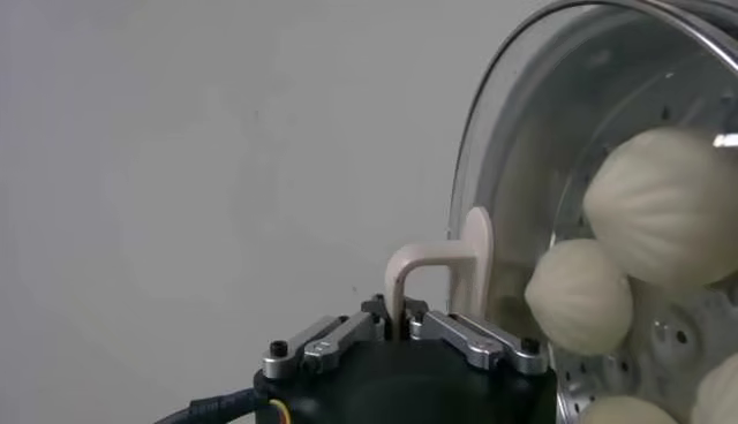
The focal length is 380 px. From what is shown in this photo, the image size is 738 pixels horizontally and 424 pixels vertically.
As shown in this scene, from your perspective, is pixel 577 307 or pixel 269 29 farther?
pixel 269 29

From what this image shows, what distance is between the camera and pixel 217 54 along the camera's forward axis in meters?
0.49

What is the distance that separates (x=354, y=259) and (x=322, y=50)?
0.28 meters

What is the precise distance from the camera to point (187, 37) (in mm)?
489

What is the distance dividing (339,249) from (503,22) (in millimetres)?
367

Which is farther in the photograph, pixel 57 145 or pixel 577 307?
pixel 57 145

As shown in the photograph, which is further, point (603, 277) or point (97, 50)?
point (97, 50)

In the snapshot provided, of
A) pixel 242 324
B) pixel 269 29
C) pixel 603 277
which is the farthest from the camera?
pixel 242 324

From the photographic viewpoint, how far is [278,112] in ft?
1.63

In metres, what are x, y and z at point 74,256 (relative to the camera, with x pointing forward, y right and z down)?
(0.523, -0.410, 0.053)

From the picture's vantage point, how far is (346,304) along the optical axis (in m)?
0.53

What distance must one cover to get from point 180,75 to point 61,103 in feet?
0.54

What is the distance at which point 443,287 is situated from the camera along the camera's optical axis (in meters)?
0.53

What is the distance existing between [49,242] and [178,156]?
223 millimetres

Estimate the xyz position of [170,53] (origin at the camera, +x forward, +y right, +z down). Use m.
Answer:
(0.492, -0.259, -0.214)

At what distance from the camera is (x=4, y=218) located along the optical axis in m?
0.52

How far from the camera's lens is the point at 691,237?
19.7 centimetres

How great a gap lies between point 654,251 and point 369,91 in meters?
0.38

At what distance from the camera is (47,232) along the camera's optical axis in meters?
0.52

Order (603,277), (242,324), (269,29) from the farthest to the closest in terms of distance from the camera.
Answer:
1. (242,324)
2. (269,29)
3. (603,277)

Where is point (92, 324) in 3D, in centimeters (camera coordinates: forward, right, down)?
(53.3, -39.1, 15.0)

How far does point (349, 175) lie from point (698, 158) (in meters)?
0.37

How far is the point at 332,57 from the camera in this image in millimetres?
492
